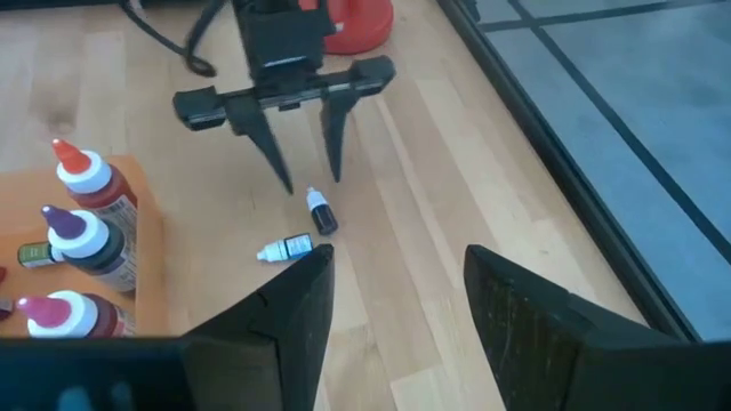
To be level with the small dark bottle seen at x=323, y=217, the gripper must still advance 8 in.
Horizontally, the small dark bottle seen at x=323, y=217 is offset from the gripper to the left.
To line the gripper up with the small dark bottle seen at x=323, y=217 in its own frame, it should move 2 in left and 3 in down.
